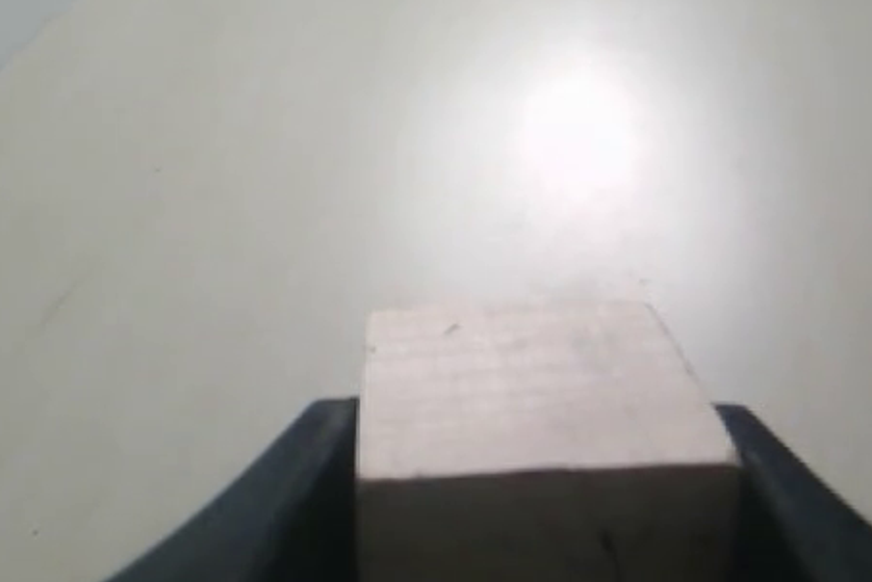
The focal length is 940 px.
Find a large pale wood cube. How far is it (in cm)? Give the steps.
Pixel: (547, 465)
Opposite edges: (359, 513), (732, 513)
Span in the image = 732 - 359 = 373 px
True span ≈ 3.9 cm
Depth = focal length × true span / span in the image = 940 × 3.9 / 373 = 9.8 cm
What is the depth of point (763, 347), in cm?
44.6
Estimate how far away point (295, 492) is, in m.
0.091
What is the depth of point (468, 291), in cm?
47.1
